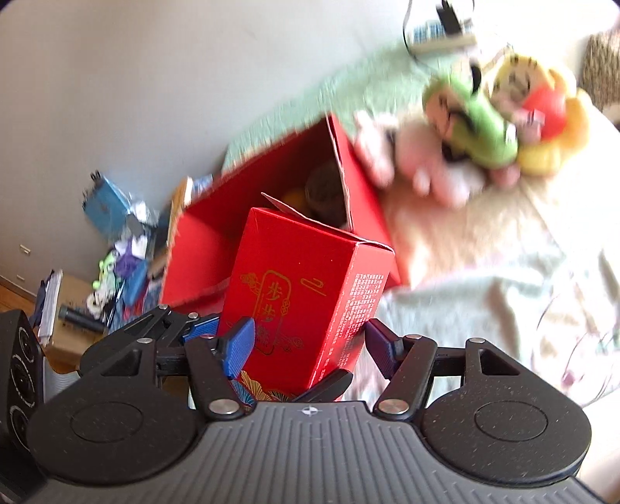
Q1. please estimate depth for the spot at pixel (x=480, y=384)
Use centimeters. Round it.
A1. 6 centimeters

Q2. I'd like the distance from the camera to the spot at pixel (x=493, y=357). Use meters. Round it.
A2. 0.07 meters

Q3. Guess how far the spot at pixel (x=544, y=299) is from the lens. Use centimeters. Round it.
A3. 21 centimeters

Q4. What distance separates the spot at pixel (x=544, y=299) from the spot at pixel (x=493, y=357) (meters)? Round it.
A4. 0.22 meters

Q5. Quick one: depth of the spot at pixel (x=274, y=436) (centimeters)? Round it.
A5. 5 centimeters

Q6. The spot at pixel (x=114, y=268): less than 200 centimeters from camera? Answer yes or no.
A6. yes

